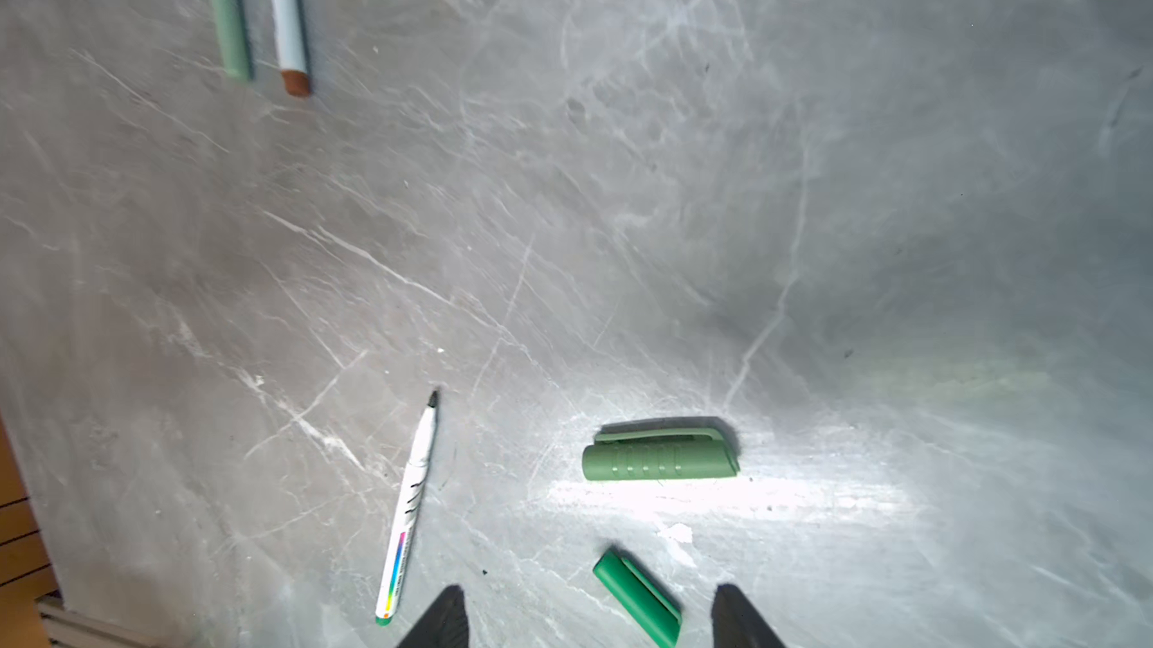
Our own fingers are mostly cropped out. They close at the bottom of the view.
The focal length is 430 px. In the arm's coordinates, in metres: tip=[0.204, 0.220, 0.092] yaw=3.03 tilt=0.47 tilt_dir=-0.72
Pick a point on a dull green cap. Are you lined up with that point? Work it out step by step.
Dull green cap: at (658, 456)
Where the gripper would land: (667, 471)
Offset right in the image ≈ -0.004 m
Offset up in the image ≈ 0.005 m
Image right, in the arm's axes = (cos(yaw), sin(yaw)) = (cos(3.03), sin(3.03)) = (-0.994, 0.111)
Image up, in the arm's axes = (-sin(yaw), cos(yaw)) = (-0.111, -0.994)
Move = offset right * image right + offset up * image up = -0.004 * (-0.994, 0.111) + 0.005 * (-0.111, -0.994) = (0.003, -0.005) m
Goal = tip + move = (0.204, 0.220) + (0.003, -0.005) = (0.207, 0.215) m
Distance to move = sqrt(0.003^2 + (-0.005)^2) = 0.006 m
Lined up (within 0.02 m)? 0.006 < 0.02, so yes
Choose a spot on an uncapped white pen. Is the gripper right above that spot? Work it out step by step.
Uncapped white pen: at (411, 506)
Where the gripper would land: (667, 471)
Offset right in the image ≈ -0.126 m
Offset up in the image ≈ -0.041 m
Image right, in the arm's axes = (cos(yaw), sin(yaw)) = (cos(3.03), sin(3.03)) = (-0.994, 0.111)
Image up, in the arm's axes = (-sin(yaw), cos(yaw)) = (-0.111, -0.994)
Move = offset right * image right + offset up * image up = -0.126 * (-0.994, 0.111) + (-0.041) * (-0.111, -0.994) = (0.130, 0.027) m
Goal = tip + move = (0.204, 0.220) + (0.130, 0.027) = (0.334, 0.247) m
Distance to move = sqrt(0.130^2 + 0.027^2) = 0.133 m
Lined up (within 0.02 m)? 0.133 >= 0.02, so no
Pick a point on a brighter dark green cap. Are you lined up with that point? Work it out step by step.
Brighter dark green cap: at (638, 602)
Where the gripper would land: (667, 471)
Offset right in the image ≈ -0.009 m
Offset up in the image ≈ -0.055 m
Image right, in the arm's axes = (cos(yaw), sin(yaw)) = (cos(3.03), sin(3.03)) = (-0.994, 0.111)
Image up, in the arm's axes = (-sin(yaw), cos(yaw)) = (-0.111, -0.994)
Move = offset right * image right + offset up * image up = -0.009 * (-0.994, 0.111) + (-0.055) * (-0.111, -0.994) = (0.015, 0.054) m
Goal = tip + move = (0.204, 0.220) + (0.015, 0.054) = (0.219, 0.274) m
Distance to move = sqrt(0.015^2 + 0.054^2) = 0.056 m
Lined up (within 0.02 m)? 0.056 >= 0.02, so no
